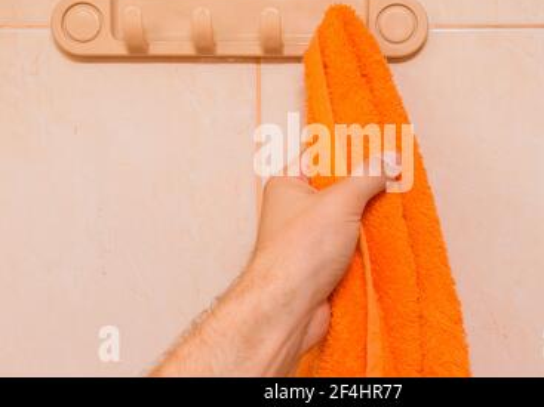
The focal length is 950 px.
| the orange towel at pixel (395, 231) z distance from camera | 27.0 inches |
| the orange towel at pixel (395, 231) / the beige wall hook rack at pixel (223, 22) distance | 8.4 inches |
